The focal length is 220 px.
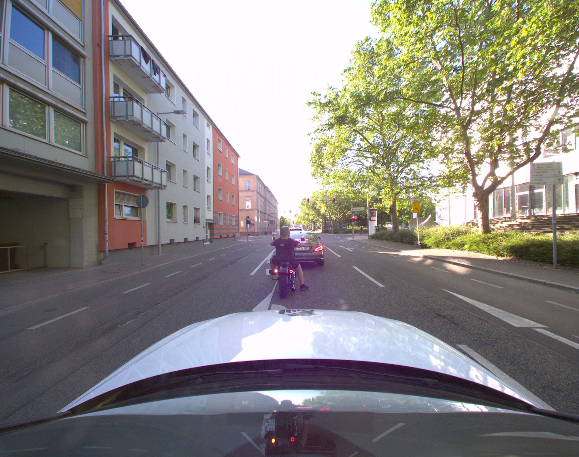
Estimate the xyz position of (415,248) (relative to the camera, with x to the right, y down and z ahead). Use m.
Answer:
(8.22, 1.41, 14.56)

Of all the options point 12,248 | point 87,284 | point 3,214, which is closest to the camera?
point 87,284

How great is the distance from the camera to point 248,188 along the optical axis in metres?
48.9

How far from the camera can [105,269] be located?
8866 millimetres

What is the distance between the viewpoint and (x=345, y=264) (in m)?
9.02

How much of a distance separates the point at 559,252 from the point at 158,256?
57.3 feet

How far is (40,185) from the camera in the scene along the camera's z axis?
7861 mm

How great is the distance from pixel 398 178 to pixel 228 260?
18.1 m

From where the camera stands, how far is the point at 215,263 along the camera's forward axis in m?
10.4

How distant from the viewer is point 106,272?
8.41 meters

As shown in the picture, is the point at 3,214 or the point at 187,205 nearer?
the point at 3,214

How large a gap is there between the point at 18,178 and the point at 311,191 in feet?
227

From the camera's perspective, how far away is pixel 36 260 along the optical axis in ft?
29.7

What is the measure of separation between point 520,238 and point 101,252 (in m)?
17.9

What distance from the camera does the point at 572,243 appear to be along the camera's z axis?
7251 mm

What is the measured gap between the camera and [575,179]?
17.0 meters

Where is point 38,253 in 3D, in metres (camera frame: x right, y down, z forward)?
(-10.70, 1.07, 9.09)

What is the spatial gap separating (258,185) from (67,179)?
44.0 meters

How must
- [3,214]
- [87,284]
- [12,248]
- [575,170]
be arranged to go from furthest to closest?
[575,170]
[3,214]
[12,248]
[87,284]

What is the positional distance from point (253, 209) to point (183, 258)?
37083 millimetres

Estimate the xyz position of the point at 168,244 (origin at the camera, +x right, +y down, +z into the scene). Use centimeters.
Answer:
(-859, 113, 1486)

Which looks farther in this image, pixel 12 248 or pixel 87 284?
pixel 12 248

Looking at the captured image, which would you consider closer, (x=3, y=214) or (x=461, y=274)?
(x=461, y=274)
